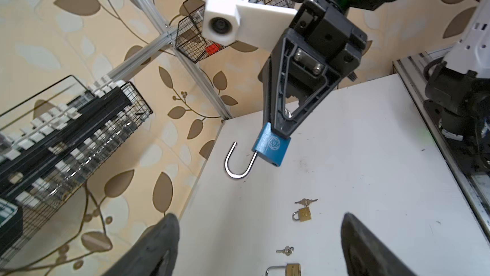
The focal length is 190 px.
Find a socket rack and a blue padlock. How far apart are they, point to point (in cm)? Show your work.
Socket rack: pixel (47, 149), depth ≈ 30.9 cm
Blue padlock: pixel (271, 145), depth ≈ 14.3 cm
Difference across the image ≈ 35.6 cm
Depth difference = 30.9 − 14.3 = 16.6 cm
Straight-line distance = √(difference across the image² + depth difference²) = √(35.6² + 16.6²) = 39.3 cm
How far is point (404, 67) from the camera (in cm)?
60.4
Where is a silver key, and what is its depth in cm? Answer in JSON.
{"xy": [288, 249], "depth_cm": 40.3}
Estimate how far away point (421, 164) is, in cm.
39.5
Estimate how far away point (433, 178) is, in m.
0.369
